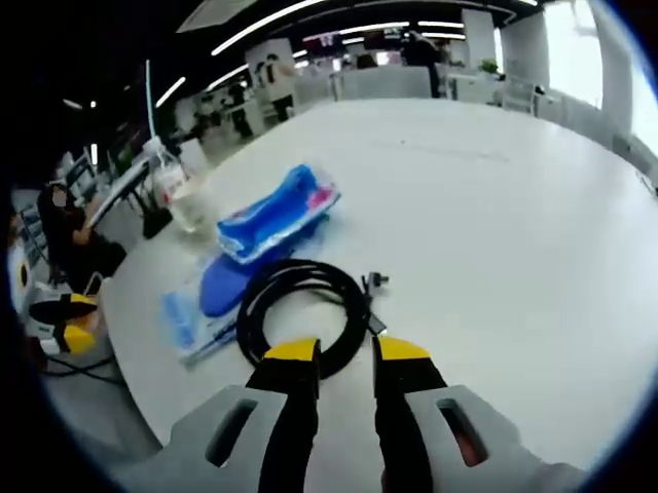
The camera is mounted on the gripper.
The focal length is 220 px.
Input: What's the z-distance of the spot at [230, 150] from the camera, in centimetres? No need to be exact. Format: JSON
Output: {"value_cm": 334}
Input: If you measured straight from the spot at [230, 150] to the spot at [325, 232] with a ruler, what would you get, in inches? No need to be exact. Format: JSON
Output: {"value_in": 157}
